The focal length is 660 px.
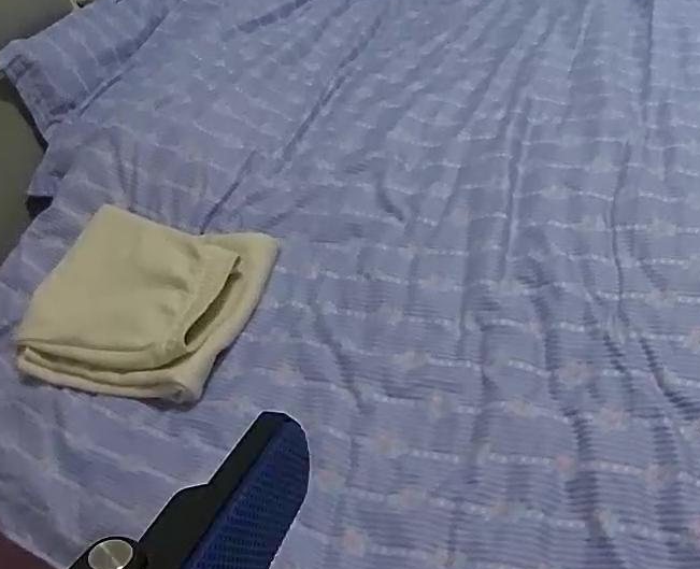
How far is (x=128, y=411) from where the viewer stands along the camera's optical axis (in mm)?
727

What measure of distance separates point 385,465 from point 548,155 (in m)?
0.451

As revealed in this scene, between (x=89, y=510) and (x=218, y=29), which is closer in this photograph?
(x=89, y=510)

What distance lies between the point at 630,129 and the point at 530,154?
0.140 m

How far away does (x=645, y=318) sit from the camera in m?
0.597

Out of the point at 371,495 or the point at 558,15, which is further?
the point at 558,15

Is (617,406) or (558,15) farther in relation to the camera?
(558,15)

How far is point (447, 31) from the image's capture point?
1.179 meters

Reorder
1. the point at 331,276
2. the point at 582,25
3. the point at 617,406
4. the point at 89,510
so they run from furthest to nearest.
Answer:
the point at 582,25 → the point at 331,276 → the point at 89,510 → the point at 617,406

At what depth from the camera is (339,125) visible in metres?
1.010

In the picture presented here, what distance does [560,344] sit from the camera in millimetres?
613

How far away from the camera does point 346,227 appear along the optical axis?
0.838 metres

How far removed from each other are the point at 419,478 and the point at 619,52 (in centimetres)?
75.9

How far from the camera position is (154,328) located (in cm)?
75.7

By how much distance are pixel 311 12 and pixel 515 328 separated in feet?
2.821

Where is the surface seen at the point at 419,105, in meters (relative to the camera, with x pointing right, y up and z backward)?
(0.100, 0.269, -0.980)

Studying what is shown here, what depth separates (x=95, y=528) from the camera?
623 millimetres

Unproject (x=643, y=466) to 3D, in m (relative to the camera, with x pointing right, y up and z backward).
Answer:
(0.232, -0.155, -0.493)

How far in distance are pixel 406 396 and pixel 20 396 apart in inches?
20.16

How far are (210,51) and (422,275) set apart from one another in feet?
2.120

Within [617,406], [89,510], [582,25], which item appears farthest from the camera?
[582,25]

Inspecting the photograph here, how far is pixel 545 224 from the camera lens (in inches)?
28.66

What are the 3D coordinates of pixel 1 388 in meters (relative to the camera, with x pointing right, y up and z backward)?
(-0.477, -0.143, -0.797)
